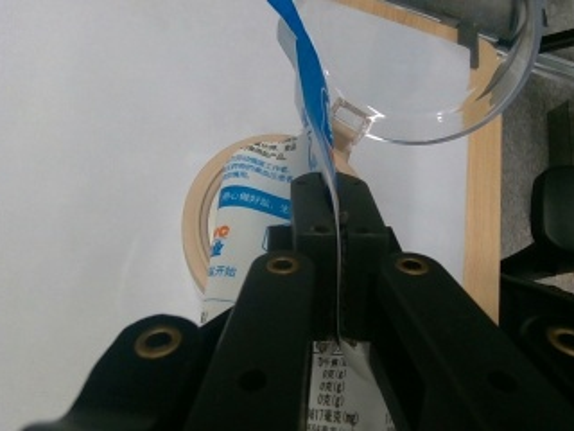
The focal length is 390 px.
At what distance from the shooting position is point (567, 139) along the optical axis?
47.75 inches

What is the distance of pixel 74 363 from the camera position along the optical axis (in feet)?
0.685

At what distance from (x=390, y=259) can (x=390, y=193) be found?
204 mm

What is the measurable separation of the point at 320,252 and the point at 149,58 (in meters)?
0.235

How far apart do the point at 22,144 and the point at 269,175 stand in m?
0.178

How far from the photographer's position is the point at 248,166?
142 millimetres

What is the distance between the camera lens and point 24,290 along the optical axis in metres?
0.214

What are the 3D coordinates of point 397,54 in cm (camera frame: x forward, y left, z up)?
(31.4, -9.0, 13.1)

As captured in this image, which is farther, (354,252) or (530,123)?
(530,123)

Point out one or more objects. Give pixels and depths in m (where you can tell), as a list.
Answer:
- tape roll (207, 211): 0.150 m
- clear plastic cup (420, 76)
- bag (255, 230): 0.125 m

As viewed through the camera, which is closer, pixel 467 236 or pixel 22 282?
pixel 22 282

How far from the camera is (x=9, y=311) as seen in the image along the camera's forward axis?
0.687 feet

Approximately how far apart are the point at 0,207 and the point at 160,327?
212 millimetres

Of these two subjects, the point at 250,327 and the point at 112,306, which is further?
the point at 112,306

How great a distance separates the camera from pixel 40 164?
0.765ft

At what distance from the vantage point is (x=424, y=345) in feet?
0.195

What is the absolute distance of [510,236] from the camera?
1.084 meters

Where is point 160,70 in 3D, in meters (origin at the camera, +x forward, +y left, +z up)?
(0.265, 0.085, 0.097)
